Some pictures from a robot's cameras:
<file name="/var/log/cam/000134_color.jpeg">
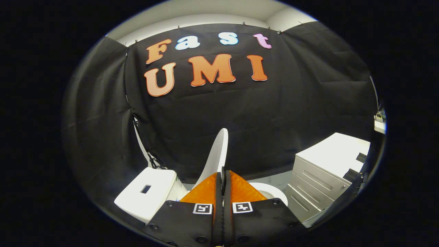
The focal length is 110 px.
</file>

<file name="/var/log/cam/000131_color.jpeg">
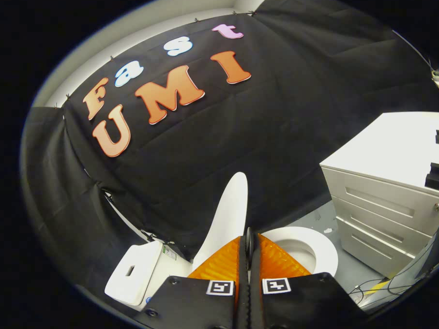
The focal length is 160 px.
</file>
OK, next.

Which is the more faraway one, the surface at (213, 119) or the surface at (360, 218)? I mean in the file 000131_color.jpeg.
the surface at (213, 119)
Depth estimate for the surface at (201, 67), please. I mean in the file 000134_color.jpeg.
0.885 m
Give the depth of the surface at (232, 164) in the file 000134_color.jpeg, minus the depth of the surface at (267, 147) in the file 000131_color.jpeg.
0.195 m
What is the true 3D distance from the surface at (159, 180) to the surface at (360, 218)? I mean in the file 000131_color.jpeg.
1.194 m
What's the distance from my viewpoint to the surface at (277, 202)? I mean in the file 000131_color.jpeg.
1.200 m
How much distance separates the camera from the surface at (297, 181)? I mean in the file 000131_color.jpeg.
1.144 m
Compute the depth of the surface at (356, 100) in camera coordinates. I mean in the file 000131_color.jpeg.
0.919 m
